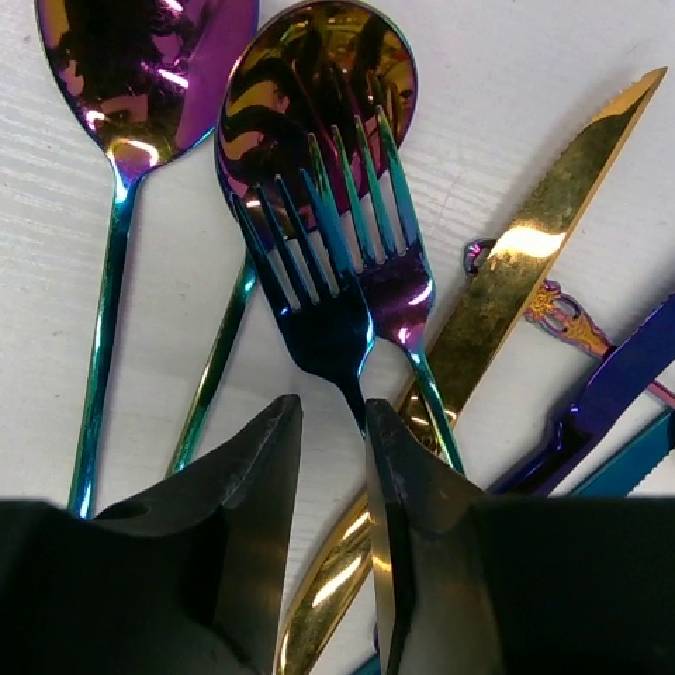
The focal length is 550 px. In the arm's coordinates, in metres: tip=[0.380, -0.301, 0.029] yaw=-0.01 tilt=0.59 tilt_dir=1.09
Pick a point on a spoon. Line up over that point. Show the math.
Spoon: at (315, 78)
Going straight down, the gripper lands at: (326, 399)
Offset right in the picture ≈ -0.005 m
Offset up in the picture ≈ 0.081 m
Picture right, in the arm's axes = (cos(yaw), sin(yaw)) = (cos(-0.01), sin(-0.01)) = (1.000, -0.010)
Picture up, in the arm's axes = (-sin(yaw), cos(yaw)) = (0.010, 1.000)
Move = offset right × picture right + offset up × picture up = -0.005 × (1.000, -0.010) + 0.081 × (0.010, 1.000) = (-0.004, 0.081) m
Target = tip + move = (0.380, -0.301) + (-0.004, 0.081) = (0.376, -0.220) m
Length of the move = √((-0.004)² + 0.081²) = 0.081 m
Lined up already (within 0.02 m)? 0.081 ≥ 0.02, so no
